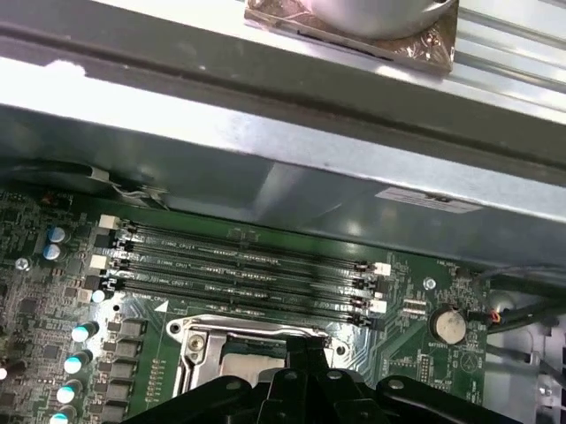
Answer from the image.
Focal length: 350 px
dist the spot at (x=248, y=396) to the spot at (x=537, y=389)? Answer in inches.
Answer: 9.4in
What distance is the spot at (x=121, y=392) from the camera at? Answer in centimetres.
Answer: 17.4cm
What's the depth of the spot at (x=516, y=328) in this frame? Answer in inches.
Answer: 9.2in
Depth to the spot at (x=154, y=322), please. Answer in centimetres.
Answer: 18.7cm
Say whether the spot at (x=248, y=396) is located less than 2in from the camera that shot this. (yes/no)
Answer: no
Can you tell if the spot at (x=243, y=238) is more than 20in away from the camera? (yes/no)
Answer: no
